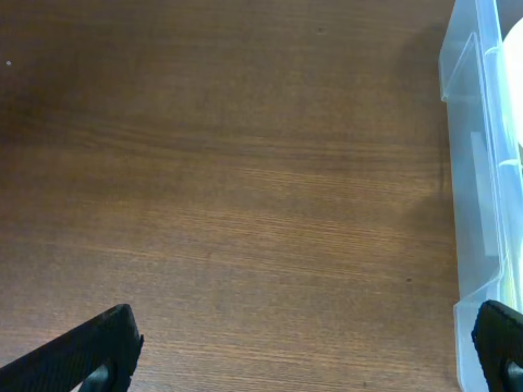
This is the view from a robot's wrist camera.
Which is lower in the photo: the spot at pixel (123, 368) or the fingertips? the spot at pixel (123, 368)
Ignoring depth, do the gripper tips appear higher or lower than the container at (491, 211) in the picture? lower
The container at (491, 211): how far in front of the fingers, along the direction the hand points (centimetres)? 11.0 cm
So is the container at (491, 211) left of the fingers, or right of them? right
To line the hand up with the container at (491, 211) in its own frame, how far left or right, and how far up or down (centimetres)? right by 10.6 cm, then down by 2.6 cm
